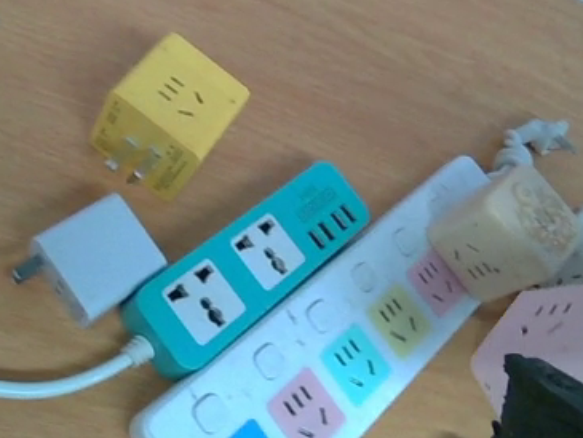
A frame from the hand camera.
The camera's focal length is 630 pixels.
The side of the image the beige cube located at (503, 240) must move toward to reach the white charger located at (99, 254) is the left.
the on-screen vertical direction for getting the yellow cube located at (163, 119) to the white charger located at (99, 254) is down
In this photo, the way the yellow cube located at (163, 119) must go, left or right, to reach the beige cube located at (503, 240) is right.
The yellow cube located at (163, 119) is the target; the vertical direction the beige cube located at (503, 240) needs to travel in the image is up.
